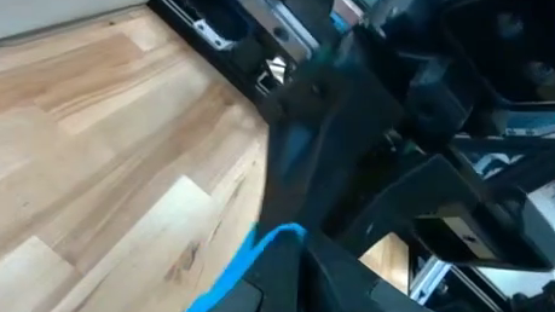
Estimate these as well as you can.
* **shallower of the spot at pixel [276, 163] and the spot at pixel [166, 71]:** The spot at pixel [276, 163].
* **farther from camera (the spot at pixel [492, 218] vs the spot at pixel [455, 169]):** The spot at pixel [492, 218].
* **the spot at pixel [96, 252] camera range:** 27.6 centimetres.
* **depth of the spot at pixel [373, 213]:** 13.6 centimetres.
* **the spot at pixel [90, 127] z-depth:** 34.4 centimetres.
